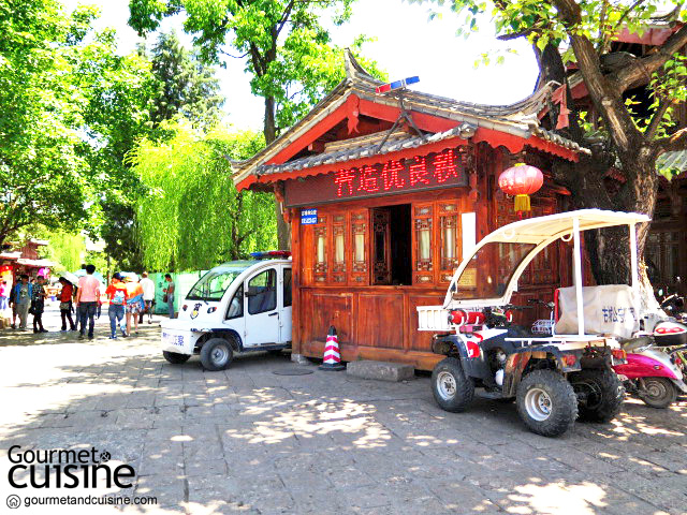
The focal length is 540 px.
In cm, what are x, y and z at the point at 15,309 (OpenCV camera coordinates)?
(-1143, 182, 1866)

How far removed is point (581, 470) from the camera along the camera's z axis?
15.3 ft

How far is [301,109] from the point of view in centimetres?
1602

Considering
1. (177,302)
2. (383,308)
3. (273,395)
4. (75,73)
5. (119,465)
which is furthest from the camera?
(177,302)

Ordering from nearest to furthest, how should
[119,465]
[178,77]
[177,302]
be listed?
[119,465]
[177,302]
[178,77]

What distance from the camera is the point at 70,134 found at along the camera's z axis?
543 inches

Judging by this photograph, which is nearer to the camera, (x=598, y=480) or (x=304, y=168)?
(x=598, y=480)

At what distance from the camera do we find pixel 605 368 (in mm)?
6035

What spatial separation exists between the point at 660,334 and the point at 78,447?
6.51m

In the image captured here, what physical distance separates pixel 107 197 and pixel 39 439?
11851 millimetres

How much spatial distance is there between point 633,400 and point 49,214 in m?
17.2

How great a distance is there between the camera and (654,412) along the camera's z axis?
659cm

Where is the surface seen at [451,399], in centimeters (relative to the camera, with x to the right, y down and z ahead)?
(133, 175, 659)

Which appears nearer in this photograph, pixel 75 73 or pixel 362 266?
pixel 362 266

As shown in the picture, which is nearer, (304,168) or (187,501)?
(187,501)

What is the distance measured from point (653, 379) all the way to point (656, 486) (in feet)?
9.48

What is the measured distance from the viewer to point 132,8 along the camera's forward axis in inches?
628

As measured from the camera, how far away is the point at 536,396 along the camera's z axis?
5742mm

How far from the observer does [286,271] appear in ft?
37.0

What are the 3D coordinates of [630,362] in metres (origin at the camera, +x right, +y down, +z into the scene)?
(3.53, 1.29, 6.59)

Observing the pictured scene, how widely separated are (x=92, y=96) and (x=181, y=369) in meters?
10.7

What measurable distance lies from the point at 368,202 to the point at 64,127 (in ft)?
29.1

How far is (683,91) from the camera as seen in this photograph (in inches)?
293
